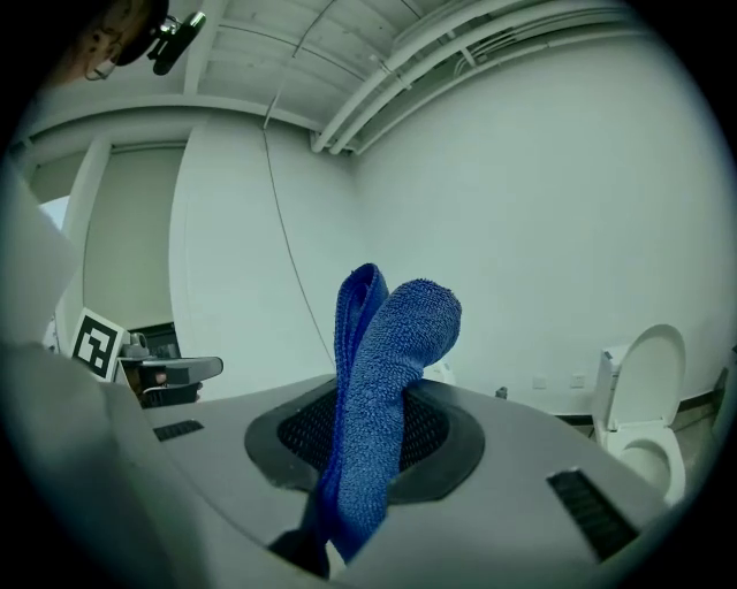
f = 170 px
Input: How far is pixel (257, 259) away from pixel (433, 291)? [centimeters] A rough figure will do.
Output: 123 centimeters
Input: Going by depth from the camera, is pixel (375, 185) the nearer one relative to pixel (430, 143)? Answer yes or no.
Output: no
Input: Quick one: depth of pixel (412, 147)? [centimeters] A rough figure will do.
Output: 121 centimeters
